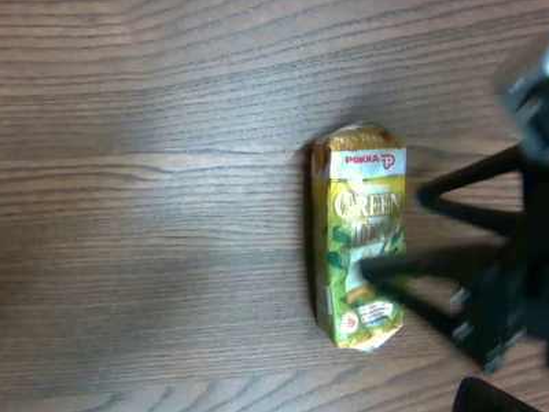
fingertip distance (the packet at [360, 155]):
207 millimetres
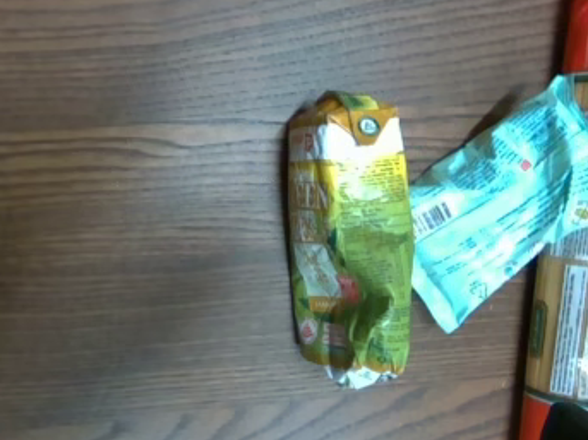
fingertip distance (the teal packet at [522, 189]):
259 millimetres
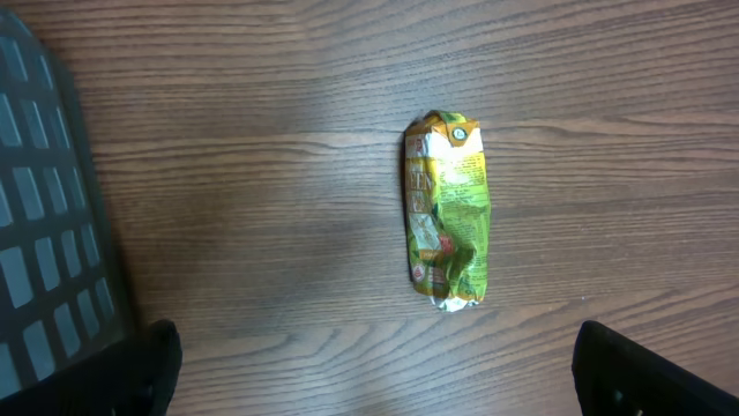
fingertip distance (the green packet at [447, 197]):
176 millimetres
